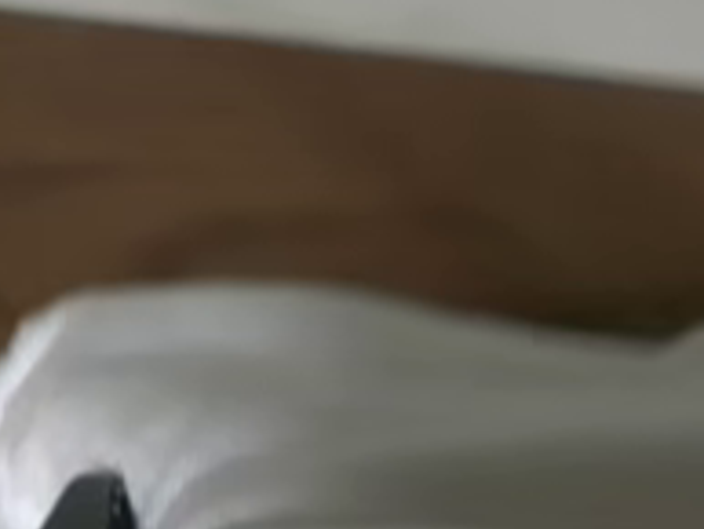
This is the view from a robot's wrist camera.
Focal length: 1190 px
- How far into the scene is the point at x=319, y=12, counting from the camera? Use inches. Number only.
= 15.5
- If you stretched a string from the point at x=643, y=173 straight to the point at x=574, y=315, how long would it be? Use inches. Number only.
= 2.3
- How far away from the viewer does the point at x=643, y=173 sit? Use inches. Number only.
= 14.7
- Tell me the distance from the viewpoint to the point at x=574, y=315. Use inches. Number only.
= 13.4
- Estimate the camera's range to the point at x=319, y=140. Use inches. Number only.
= 15.0
- What is the depth value of the point at x=676, y=209? Use inches. Number only.
= 14.3
- Guess how far the point at x=497, y=38 is from the lens. Use inches. Number only.
= 15.3
